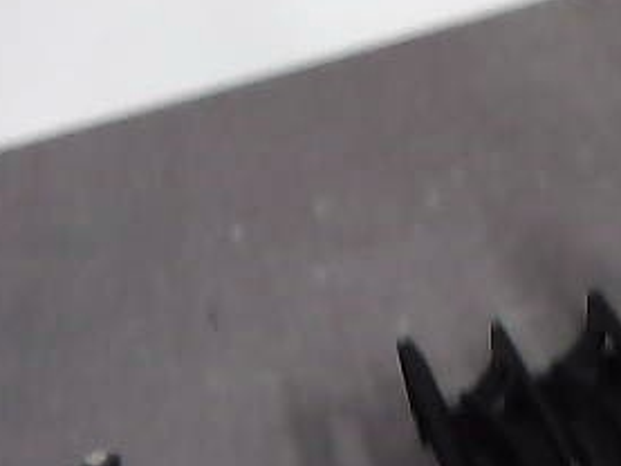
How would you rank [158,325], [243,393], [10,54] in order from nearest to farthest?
[243,393] → [158,325] → [10,54]

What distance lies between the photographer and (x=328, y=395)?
615mm

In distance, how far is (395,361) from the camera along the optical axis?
62.3 centimetres

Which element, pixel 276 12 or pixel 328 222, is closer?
pixel 328 222

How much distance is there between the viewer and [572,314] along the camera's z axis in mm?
621

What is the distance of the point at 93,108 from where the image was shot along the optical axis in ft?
2.919

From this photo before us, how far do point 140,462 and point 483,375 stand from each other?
0.689 feet

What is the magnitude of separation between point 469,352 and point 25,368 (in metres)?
0.294

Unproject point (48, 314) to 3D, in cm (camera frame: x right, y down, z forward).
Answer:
(-18.1, 5.7, 72.4)

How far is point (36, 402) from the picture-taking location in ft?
2.176

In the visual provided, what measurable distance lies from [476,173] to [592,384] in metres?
0.236

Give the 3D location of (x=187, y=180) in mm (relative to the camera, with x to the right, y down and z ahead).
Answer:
(-96, -41, 808)

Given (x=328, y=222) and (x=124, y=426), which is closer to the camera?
(x=124, y=426)

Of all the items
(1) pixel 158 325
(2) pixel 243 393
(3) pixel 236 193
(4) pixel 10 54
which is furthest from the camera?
(4) pixel 10 54

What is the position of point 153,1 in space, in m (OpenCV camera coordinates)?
(-0.125, -0.186, 0.842)

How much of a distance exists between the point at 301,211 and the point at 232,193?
62mm

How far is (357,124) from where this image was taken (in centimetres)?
81.6

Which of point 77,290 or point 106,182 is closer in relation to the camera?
point 77,290

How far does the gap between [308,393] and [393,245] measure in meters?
0.135

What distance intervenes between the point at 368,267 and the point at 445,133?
0.152 meters

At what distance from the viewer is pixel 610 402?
1.752ft

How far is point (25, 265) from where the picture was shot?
77.0 cm

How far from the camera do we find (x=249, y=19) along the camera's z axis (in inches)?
34.06
